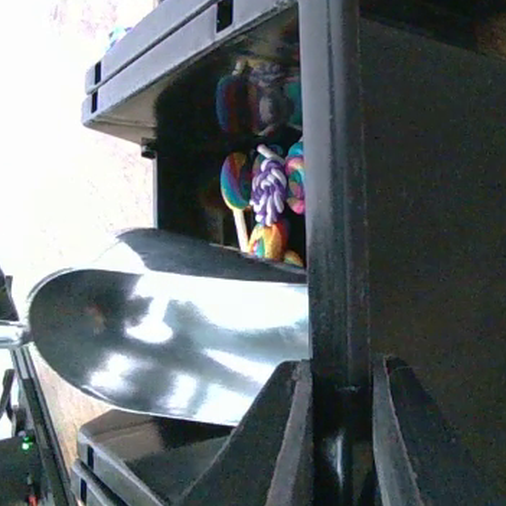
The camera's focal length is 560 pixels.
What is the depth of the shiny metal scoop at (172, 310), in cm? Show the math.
Real span ~ 5.1 cm
Endpoints: (148, 413), (189, 239)
Span in the image = sqrt((189 - 148)**2 + (413 - 239)**2) = 179 px
Distance from the camera = focal length * real span / span in the image = 560 * 5.1 / 179 = 16.0 cm
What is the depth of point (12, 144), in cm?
70.5
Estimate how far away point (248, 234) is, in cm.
23.5
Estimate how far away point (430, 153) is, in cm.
10.8
